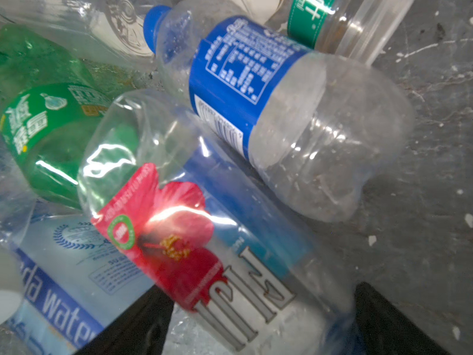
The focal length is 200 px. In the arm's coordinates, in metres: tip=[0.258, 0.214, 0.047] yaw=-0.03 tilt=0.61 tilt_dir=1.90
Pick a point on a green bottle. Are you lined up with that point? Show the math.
Green bottle: pixel (48, 106)
Where the gripper would land if lowered straight down: (260, 290)
Error right in the picture ≈ -0.111 m
Error up in the picture ≈ 0.087 m
Picture right, in the arm's axes = (cos(yaw), sin(yaw)) = (cos(-0.03), sin(-0.03)) = (1.000, -0.030)
Picture up, in the arm's axes = (-sin(yaw), cos(yaw)) = (0.030, 1.000)
Move = error right · picture right + error up · picture up = -0.111 · (1.000, -0.030) + 0.087 · (0.030, 1.000) = (-0.108, 0.090) m
Target = tip + move = (0.258, 0.214) + (-0.108, 0.090) = (0.150, 0.304) m
Length of the move = √((-0.108)² + 0.090²) = 0.141 m
Lined up (within 0.02 m)? 0.141 ≥ 0.02, so no
